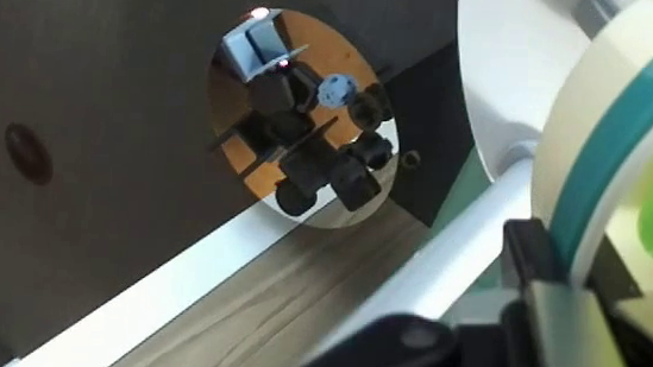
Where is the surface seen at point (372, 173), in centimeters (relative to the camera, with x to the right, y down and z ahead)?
(9.2, -1.9, 169.3)

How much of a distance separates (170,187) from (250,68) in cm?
109.3

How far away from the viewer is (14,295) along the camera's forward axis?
3.606 metres

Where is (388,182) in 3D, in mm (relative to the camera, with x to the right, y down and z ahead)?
(123, -3, 1701)

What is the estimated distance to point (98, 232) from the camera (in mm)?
3055

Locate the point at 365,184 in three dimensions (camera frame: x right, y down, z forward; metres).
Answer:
(0.078, 0.002, 1.679)

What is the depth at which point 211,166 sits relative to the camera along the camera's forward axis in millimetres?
2542

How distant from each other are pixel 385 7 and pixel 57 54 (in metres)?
1.259

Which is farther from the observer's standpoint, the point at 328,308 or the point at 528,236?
the point at 328,308

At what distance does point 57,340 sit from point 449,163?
34.90 inches

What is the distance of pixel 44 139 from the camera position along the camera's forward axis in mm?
3008

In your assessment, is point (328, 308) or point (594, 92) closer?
point (594, 92)

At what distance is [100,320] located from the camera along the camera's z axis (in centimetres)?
166.6

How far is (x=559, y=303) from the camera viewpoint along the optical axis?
0.126 m

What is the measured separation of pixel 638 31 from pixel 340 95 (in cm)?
148.7

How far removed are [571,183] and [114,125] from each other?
2.702 meters

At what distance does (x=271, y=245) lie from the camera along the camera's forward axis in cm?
194.8

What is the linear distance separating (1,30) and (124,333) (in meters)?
1.601

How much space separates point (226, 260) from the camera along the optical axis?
1.874 m

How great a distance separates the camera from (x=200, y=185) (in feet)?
8.556
